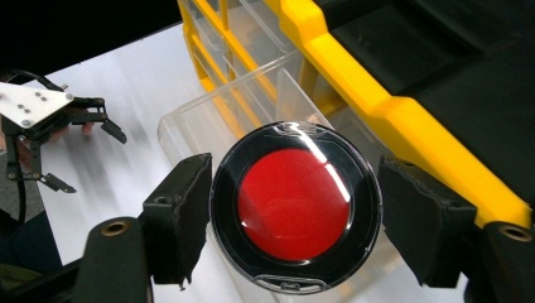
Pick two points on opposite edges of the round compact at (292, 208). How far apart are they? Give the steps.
True size ≈ 5.0 cm
Edge pixels: (211, 208), (380, 208)
Apparent size = 380 − 211 = 169 px
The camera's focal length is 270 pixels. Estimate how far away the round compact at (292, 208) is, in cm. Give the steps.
Distance = focal length × true size / apparent size = 270 × 5.0 / 169 = 8.0 cm
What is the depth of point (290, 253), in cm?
7.8
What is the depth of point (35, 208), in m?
1.138
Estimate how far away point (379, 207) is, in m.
0.081
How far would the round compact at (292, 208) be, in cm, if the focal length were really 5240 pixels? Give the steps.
Distance = focal length × true size / apparent size = 5240 × 5.0 / 169 = 155.0 cm
